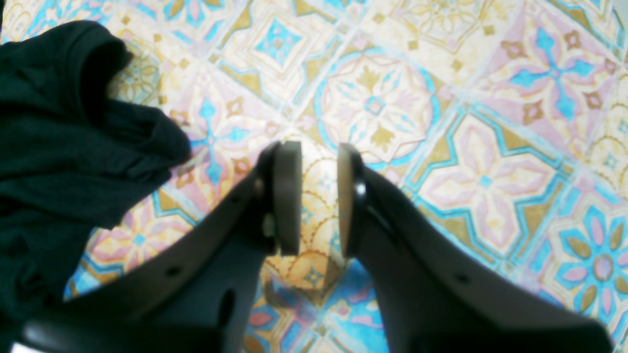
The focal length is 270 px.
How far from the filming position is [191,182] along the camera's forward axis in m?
0.185

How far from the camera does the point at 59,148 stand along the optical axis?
0.178 metres

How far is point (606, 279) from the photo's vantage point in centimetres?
15.9

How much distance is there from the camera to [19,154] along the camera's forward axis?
0.181m

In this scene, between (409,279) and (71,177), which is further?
(71,177)

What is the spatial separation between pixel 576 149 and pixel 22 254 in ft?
1.224

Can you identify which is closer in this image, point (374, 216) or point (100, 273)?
point (374, 216)

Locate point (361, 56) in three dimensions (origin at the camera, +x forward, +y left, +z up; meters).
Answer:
(0.188, -0.033, 0.084)

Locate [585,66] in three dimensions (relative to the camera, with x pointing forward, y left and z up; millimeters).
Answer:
(175, -181, 73)

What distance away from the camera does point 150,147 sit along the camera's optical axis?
0.567 ft

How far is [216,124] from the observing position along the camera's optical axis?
7.44 inches

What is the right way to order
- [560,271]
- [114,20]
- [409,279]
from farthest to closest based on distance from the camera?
[114,20]
[560,271]
[409,279]

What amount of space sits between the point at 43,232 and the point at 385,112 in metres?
0.246

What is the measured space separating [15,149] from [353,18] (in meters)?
0.253

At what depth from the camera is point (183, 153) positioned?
18.1cm

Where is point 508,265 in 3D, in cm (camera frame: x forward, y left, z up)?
(16.4, -12.0, -5.5)

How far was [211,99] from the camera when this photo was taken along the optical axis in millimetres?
192

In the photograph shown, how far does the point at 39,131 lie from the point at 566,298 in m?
0.353

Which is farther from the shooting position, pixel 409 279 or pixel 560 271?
pixel 560 271

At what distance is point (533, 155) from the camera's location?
0.171 metres

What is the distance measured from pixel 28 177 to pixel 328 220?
0.206 meters

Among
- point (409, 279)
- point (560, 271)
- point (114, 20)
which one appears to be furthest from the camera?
point (114, 20)

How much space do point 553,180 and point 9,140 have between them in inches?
14.30
